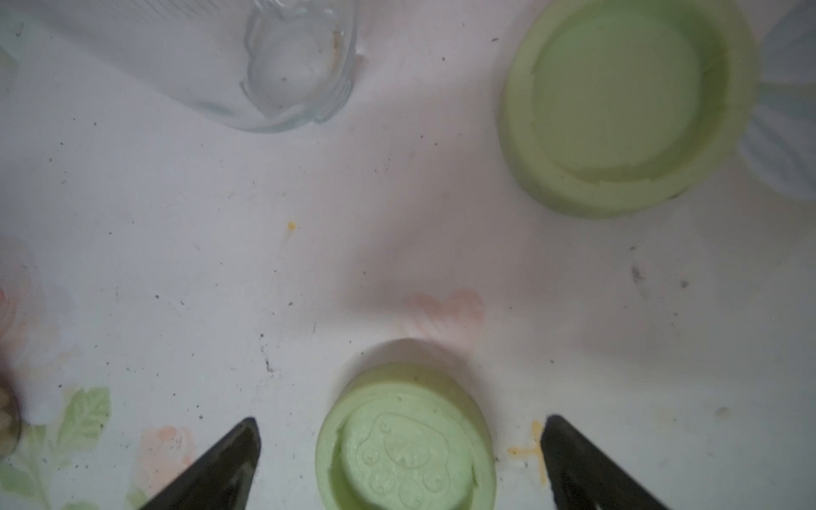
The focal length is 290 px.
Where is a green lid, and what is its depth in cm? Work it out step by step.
Location: (403, 454)
Edges: (318, 436), (489, 436)
Size in pixels = 489 - 318 = 171 px
Physical size ~ 7.6 cm
Depth = focal length * physical size / size in pixels = 290 * 7.6 / 171 = 12.9 cm
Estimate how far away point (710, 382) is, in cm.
11.3
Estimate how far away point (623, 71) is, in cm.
11.0
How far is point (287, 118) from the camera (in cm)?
14.2
